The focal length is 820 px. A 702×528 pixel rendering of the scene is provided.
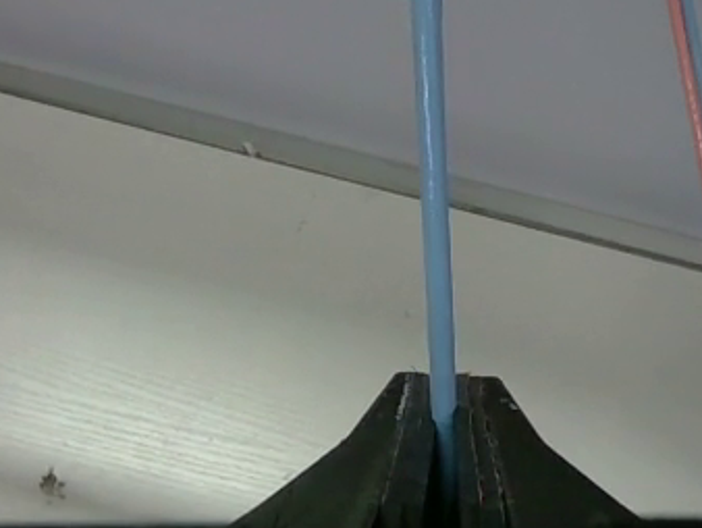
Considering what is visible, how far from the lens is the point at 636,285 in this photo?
570mm

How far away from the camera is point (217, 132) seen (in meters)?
0.637

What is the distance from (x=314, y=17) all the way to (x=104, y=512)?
326 millimetres

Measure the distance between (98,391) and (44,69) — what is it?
0.895ft

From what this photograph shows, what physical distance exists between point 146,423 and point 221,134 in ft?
0.746

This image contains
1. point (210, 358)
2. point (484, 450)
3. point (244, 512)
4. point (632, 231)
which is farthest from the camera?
point (632, 231)

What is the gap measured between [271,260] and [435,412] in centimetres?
47.1

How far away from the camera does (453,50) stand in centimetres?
50.0

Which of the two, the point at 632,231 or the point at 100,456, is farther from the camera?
the point at 632,231

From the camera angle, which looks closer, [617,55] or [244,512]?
[617,55]

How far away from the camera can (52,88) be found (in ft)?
2.161

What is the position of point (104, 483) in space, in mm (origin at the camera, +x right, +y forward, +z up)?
(-148, 513, -133)

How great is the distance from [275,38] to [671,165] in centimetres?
27.3

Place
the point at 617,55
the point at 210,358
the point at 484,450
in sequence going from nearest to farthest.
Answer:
the point at 484,450 → the point at 617,55 → the point at 210,358

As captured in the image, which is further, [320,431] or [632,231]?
[632,231]

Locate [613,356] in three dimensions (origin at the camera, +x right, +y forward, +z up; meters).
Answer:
(0.180, 0.545, -0.063)

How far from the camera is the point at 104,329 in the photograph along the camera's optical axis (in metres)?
0.560

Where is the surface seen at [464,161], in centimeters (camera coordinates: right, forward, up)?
(8.3, 59.5, 7.5)

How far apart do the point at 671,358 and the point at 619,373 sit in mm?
40

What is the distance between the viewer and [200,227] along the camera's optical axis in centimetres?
59.5

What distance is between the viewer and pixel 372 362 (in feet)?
1.789

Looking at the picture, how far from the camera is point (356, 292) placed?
22.43 inches

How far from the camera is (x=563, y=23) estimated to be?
45.2 cm
